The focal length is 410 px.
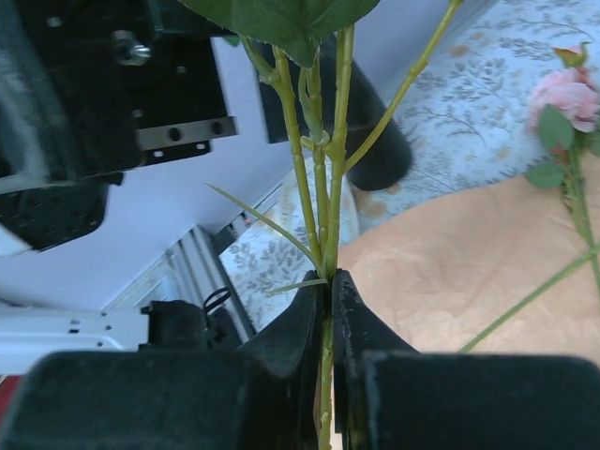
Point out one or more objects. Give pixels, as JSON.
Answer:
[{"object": "black vase", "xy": [382, 143]}]

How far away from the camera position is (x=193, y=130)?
0.611 ft

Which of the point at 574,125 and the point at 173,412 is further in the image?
the point at 574,125

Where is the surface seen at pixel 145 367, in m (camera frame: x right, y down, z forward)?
(-0.012, 0.012, 0.034)

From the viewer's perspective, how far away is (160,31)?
170 millimetres

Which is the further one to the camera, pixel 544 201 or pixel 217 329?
pixel 217 329

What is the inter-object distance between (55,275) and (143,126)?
63.7cm

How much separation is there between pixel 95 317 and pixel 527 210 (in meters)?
0.47

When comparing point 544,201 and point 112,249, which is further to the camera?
point 112,249

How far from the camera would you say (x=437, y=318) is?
42.0 cm

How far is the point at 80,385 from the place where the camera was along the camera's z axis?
0.03 m

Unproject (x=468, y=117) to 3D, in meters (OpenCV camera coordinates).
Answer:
(0.236, -0.150, 0.551)

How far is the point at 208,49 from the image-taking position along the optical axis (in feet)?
0.63

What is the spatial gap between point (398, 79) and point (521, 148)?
0.941ft

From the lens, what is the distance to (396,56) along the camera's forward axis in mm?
720

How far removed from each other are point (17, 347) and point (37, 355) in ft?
0.06

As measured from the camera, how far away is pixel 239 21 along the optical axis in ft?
0.30

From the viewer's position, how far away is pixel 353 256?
1.673 ft
